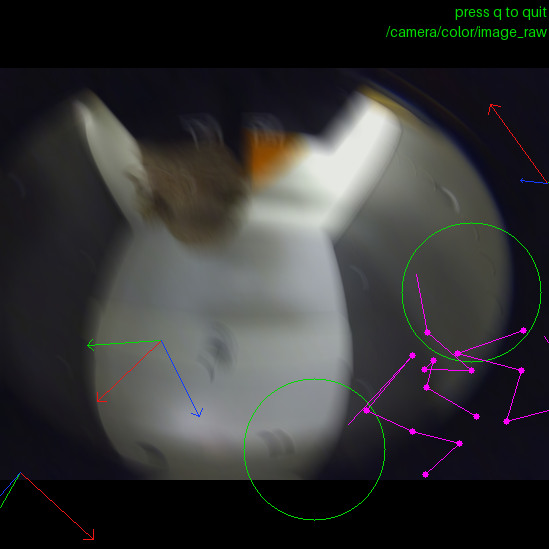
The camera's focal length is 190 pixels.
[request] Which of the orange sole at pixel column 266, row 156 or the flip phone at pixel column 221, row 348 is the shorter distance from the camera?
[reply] the orange sole
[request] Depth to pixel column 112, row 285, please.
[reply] roughly 184mm
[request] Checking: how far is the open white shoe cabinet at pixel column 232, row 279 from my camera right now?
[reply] roughly 231mm
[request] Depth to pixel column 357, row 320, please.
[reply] roughly 215mm
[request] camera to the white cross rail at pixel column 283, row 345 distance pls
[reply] roughly 204mm
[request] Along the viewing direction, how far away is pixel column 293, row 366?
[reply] roughly 194mm
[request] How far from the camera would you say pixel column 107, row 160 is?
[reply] roughly 112mm
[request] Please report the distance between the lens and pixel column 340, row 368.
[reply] roughly 203mm
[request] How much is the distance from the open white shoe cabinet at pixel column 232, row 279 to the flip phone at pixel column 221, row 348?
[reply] roughly 98mm
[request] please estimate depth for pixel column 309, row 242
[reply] roughly 294mm
